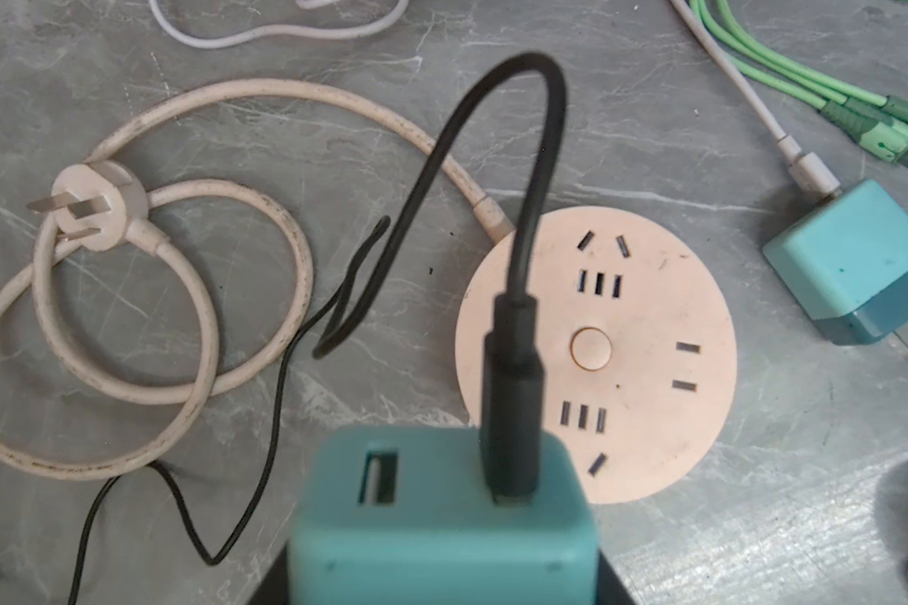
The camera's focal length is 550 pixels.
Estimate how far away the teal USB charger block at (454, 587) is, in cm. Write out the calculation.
True span ≈ 3.8 cm
Endpoints: (290, 587), (595, 587)
Apparent span = 595 − 290 = 305 px
Distance = focal length × true span / apparent span = 550 × 3.8 / 305 = 6.9 cm
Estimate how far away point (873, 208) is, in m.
0.20
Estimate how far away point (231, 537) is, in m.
0.23
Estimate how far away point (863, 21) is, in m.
0.23
